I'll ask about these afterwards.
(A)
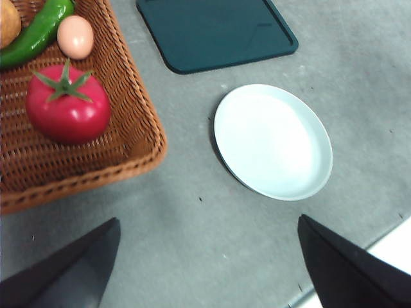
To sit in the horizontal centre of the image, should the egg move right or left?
right
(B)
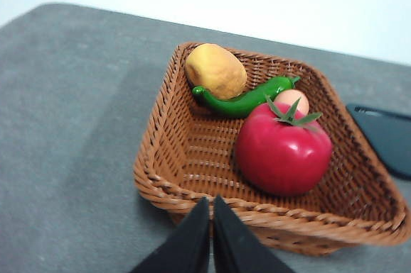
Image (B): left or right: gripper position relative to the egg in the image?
left
